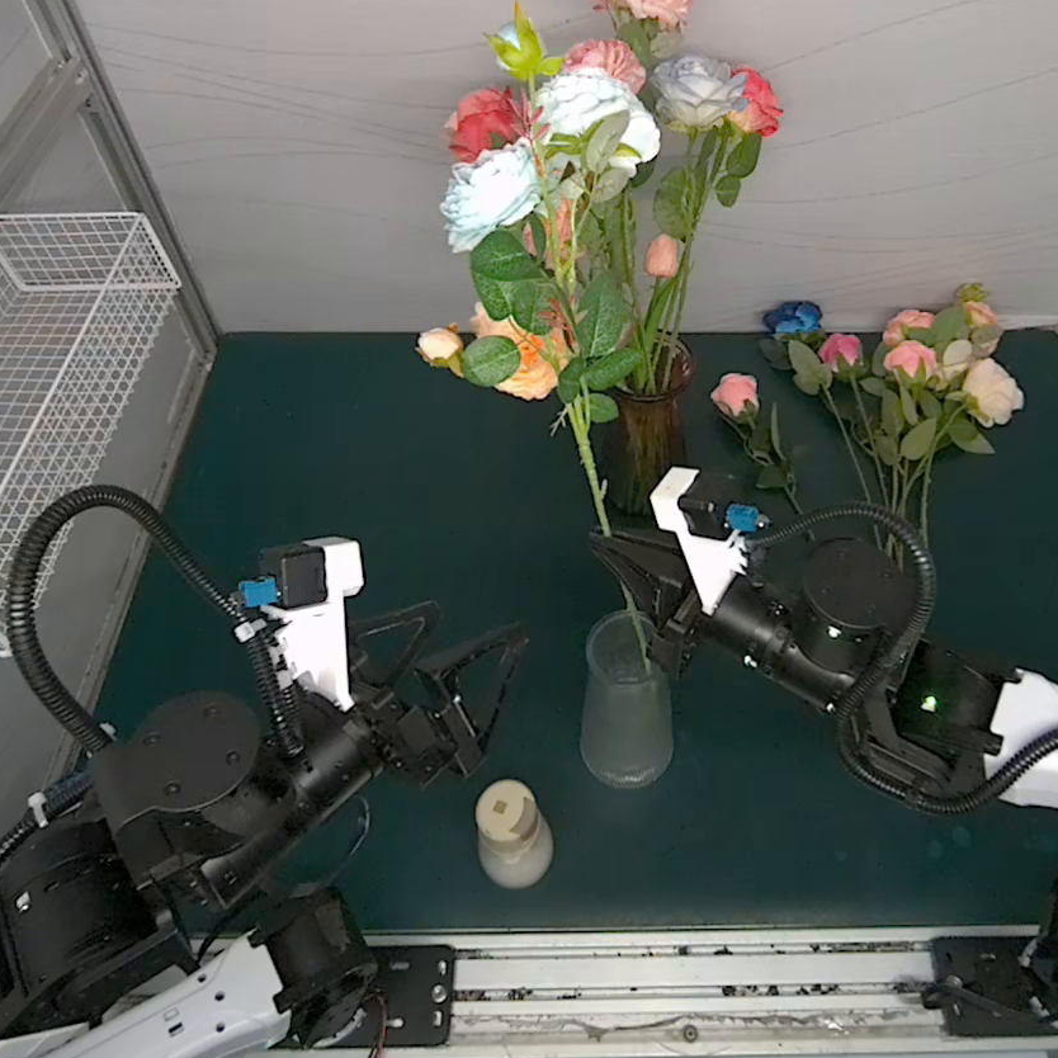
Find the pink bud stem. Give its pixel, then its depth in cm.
(660, 253), 90.2 cm
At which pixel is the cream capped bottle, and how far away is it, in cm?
(516, 840), 73.6 cm
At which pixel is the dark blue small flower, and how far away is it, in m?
(792, 316), 1.202 m
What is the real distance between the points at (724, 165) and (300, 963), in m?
0.757
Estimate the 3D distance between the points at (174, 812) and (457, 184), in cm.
34.5
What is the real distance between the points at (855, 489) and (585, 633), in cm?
46.0
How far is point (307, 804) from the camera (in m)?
0.489
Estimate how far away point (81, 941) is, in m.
0.424
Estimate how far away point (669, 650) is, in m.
0.581
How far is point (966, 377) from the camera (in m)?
1.157
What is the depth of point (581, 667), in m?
0.735
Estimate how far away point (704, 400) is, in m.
1.159
